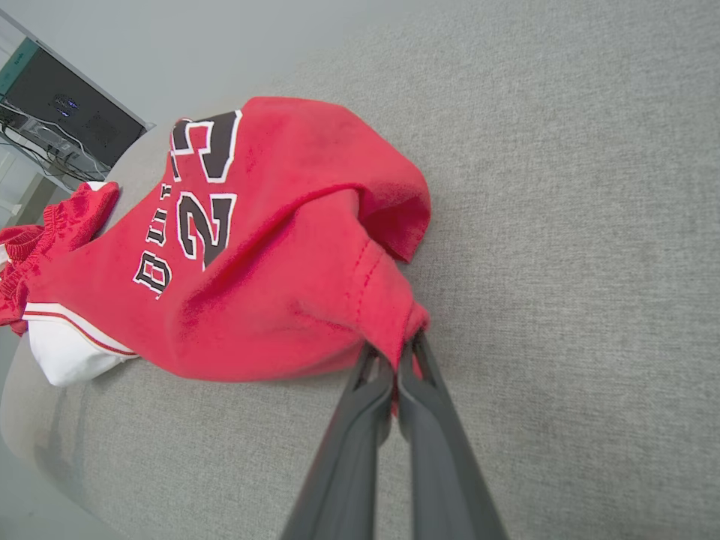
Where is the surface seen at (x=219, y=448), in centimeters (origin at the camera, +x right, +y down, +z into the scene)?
(-7.7, 9.8, 20.9)

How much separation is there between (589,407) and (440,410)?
0.086 m

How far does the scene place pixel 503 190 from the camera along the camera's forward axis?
0.175 m

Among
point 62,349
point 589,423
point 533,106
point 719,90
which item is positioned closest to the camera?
point 589,423

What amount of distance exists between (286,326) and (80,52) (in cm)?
101.9

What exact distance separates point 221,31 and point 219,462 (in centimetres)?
74.6

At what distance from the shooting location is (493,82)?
21.3 centimetres

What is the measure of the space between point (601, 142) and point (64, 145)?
2033 millimetres

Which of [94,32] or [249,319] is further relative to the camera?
[94,32]

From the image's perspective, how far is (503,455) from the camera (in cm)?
13.0

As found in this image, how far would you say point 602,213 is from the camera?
0.145m

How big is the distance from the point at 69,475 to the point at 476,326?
32.4cm

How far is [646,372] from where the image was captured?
0.116 meters

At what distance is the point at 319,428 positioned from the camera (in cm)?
17.6

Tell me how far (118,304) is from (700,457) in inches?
12.16

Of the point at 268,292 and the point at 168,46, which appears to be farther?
the point at 168,46

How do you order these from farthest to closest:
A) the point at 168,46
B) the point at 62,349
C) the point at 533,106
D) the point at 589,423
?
the point at 168,46
the point at 62,349
the point at 533,106
the point at 589,423

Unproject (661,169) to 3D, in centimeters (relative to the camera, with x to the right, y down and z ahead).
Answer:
(12.3, -4.1, 14.0)

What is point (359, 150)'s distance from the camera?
0.161 m

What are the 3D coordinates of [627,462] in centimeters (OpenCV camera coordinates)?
(8.4, 6.1, 10.9)

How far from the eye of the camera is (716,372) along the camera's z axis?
10.5cm

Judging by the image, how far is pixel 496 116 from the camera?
0.654 ft
